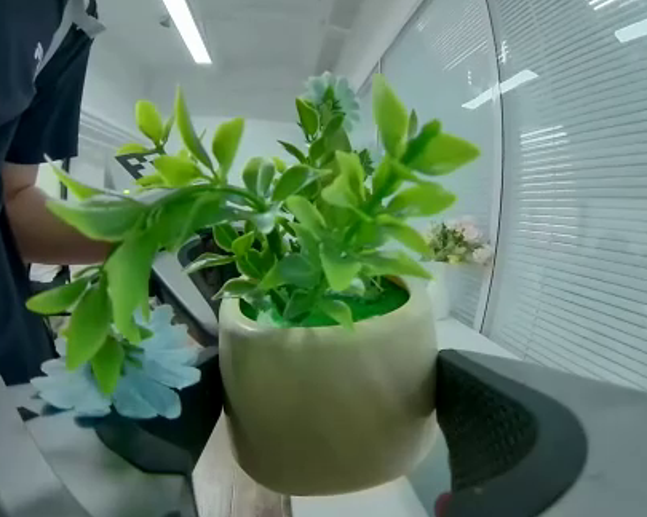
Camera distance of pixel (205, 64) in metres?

2.30

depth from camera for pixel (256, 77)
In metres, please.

2.47

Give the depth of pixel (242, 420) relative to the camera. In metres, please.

0.09

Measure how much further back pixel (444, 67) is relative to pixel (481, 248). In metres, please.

0.13

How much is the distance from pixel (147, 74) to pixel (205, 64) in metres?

0.80

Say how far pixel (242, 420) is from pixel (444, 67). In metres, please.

1.17

